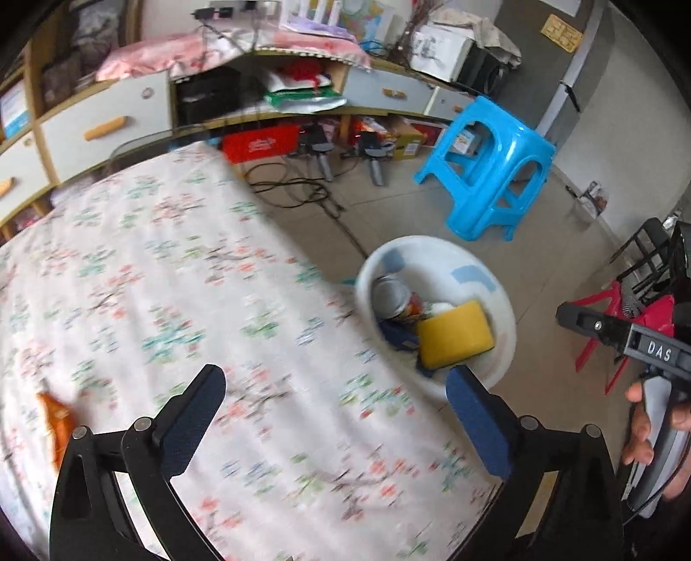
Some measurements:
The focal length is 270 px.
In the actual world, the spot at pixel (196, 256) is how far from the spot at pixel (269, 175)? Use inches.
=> 26.9 in
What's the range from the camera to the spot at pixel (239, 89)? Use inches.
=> 24.2 in
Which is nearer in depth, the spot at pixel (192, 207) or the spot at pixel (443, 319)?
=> the spot at pixel (192, 207)
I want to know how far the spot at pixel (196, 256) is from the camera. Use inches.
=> 9.0 in
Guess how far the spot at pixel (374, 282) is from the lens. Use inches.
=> 11.5 in
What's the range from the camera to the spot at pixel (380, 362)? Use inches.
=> 8.5 in
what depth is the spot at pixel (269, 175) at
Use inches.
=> 31.8 in
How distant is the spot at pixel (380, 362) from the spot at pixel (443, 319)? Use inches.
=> 5.4 in
